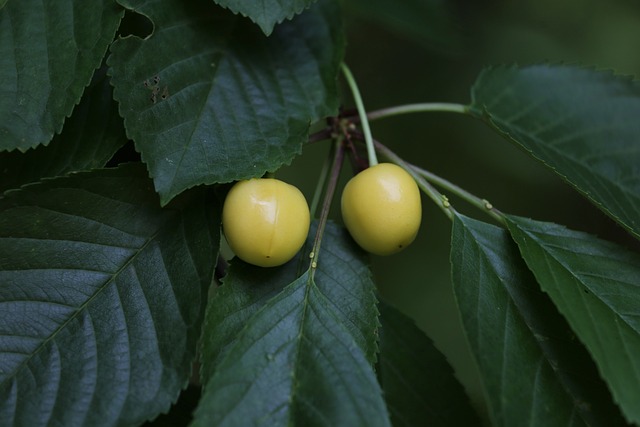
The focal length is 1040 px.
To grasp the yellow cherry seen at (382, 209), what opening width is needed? About 1.7 centimeters.
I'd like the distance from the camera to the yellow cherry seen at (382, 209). Close to 21.6 centimeters.
